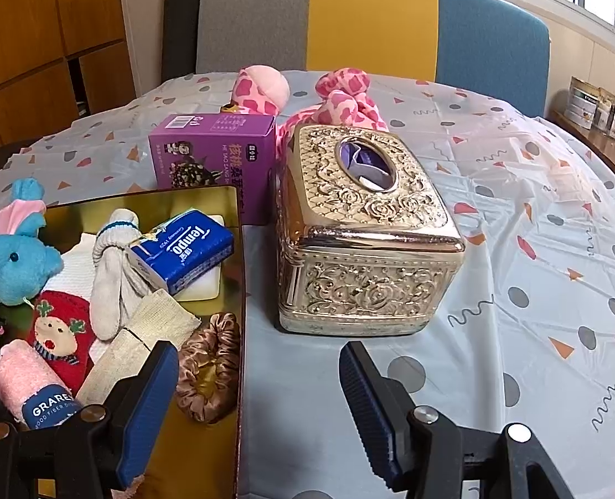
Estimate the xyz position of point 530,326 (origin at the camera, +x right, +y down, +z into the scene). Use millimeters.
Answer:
(225, 73, 279)

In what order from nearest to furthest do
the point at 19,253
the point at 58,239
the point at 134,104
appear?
the point at 19,253
the point at 58,239
the point at 134,104

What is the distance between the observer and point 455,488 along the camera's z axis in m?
0.05

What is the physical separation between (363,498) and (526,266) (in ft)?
1.03

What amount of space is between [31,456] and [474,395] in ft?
0.88

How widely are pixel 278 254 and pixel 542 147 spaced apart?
0.57 metres

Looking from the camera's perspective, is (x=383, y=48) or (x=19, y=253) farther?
(x=383, y=48)

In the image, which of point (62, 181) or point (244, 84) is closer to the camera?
point (244, 84)

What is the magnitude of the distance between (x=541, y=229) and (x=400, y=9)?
76.6cm

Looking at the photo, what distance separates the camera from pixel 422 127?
0.62 metres

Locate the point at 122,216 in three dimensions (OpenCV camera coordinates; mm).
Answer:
(-167, -31, 275)

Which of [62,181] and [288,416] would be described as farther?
[62,181]

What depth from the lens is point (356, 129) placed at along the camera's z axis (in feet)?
1.00

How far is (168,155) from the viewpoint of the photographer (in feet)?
1.01

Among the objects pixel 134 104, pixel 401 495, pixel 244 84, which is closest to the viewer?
pixel 401 495

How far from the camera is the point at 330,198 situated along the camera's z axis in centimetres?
21.4

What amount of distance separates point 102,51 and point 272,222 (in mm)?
1324

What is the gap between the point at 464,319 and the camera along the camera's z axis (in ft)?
0.92

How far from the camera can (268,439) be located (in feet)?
0.63

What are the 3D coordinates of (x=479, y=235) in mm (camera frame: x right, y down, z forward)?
(208, -17, 373)

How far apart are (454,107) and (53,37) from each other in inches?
51.83

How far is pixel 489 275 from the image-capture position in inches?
12.70

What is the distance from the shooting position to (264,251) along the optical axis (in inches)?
12.94
